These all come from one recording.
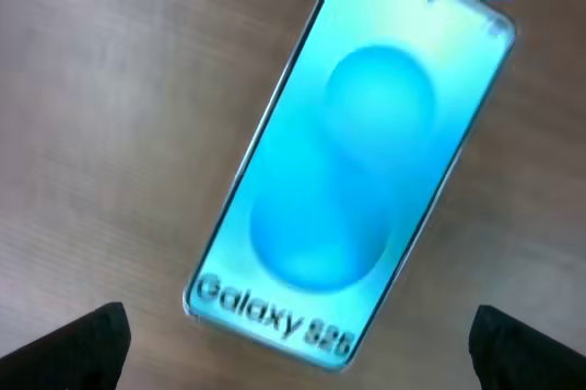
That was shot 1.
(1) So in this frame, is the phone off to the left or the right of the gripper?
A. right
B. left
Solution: A
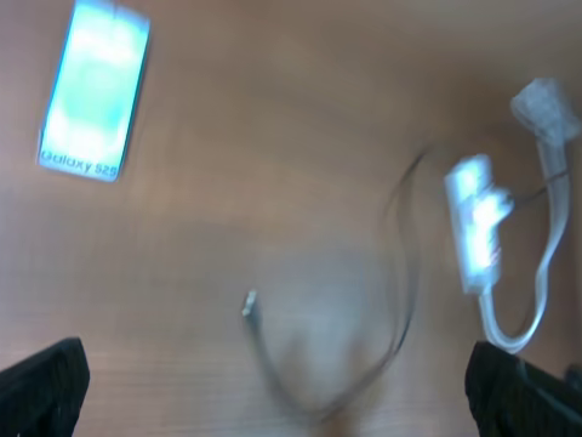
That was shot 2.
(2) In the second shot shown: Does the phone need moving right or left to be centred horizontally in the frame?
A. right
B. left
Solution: A
